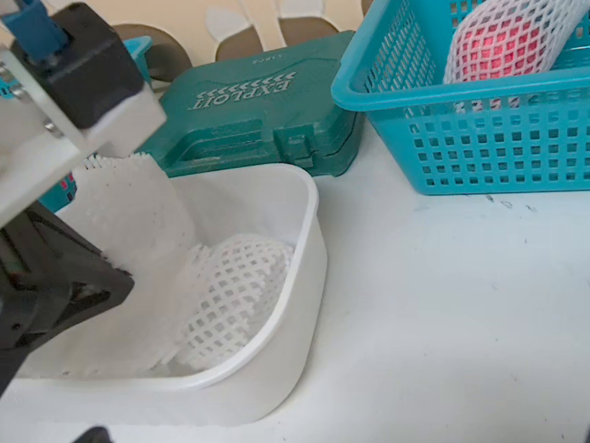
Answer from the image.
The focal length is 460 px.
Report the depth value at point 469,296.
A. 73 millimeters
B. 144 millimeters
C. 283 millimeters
C.
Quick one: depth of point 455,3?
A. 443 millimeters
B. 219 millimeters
A.
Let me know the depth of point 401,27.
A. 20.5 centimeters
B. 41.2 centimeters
B.
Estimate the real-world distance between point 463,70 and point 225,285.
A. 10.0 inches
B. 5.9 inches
A.
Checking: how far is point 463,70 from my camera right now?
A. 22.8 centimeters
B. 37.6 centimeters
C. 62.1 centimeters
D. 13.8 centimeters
B.
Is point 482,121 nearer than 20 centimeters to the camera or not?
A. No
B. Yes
A.
